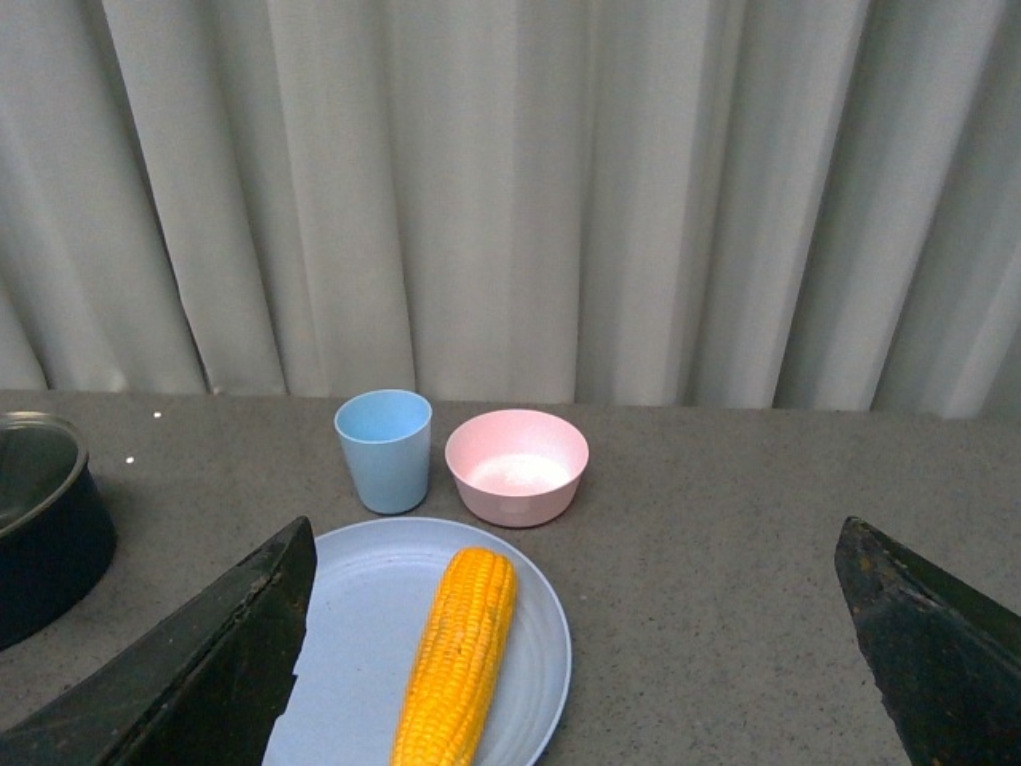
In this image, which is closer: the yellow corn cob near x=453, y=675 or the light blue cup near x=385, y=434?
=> the yellow corn cob
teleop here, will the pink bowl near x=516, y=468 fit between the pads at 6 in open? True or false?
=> true
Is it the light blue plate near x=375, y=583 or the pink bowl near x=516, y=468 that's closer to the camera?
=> the light blue plate
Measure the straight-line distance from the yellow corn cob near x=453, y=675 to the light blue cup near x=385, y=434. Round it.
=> 10 in
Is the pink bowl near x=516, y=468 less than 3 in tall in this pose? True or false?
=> true
